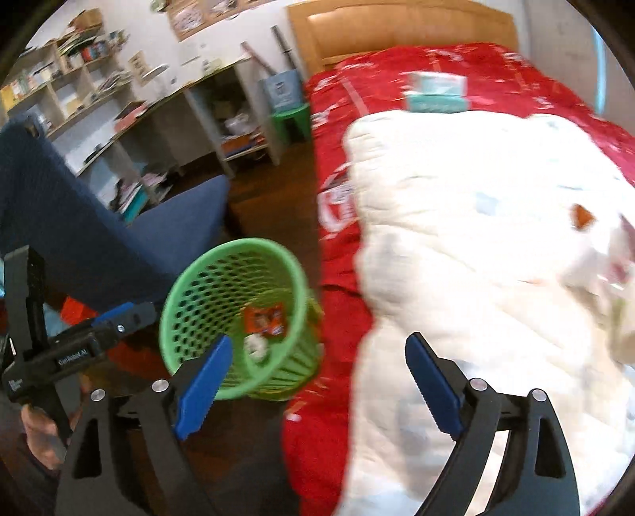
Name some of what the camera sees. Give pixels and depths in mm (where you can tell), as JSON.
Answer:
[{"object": "crumpled white paper ball", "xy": [255, 345], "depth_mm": 505}, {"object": "small orange scrap", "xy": [582, 216]}, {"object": "orange snack wrapper", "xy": [265, 320], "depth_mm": 531}, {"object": "green mesh wastebasket", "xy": [187, 286]}, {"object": "white quilt", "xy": [476, 246], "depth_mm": 188}]

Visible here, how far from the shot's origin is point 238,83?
1.24 metres

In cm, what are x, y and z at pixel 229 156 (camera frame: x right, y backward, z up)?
(-58.6, -144.1, 76.1)

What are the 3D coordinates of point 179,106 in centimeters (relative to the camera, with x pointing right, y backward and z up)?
(-113.8, -144.5, 136.0)

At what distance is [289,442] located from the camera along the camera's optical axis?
0.20 metres

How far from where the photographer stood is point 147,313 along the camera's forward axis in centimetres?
16.5

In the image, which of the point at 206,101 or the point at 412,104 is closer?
the point at 412,104

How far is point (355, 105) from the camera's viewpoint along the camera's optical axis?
578 millimetres

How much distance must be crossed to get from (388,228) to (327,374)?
16.9cm

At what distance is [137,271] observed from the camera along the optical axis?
1.130 ft

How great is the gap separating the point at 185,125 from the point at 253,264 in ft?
6.44

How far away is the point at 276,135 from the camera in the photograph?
4.870 ft

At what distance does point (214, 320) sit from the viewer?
0.48 meters

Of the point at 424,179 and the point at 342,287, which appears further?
the point at 342,287

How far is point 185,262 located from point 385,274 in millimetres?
420

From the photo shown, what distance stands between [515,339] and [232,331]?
0.54 m

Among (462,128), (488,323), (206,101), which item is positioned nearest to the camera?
(488,323)

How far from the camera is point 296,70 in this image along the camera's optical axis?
1.26 m
